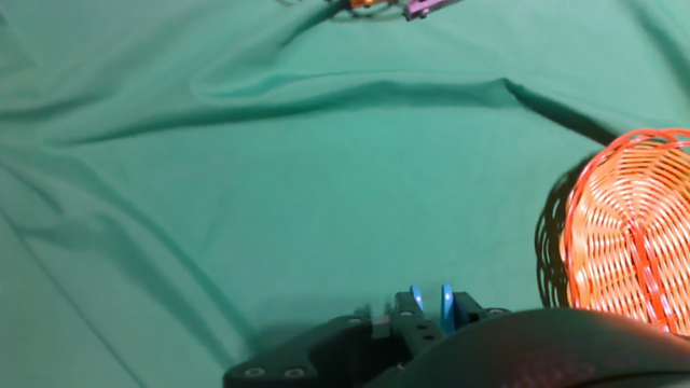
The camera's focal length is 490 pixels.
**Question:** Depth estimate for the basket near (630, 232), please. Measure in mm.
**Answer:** 342

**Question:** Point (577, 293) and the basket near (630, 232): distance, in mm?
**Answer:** 73

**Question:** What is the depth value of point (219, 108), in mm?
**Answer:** 327

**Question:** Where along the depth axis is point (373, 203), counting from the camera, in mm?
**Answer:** 343

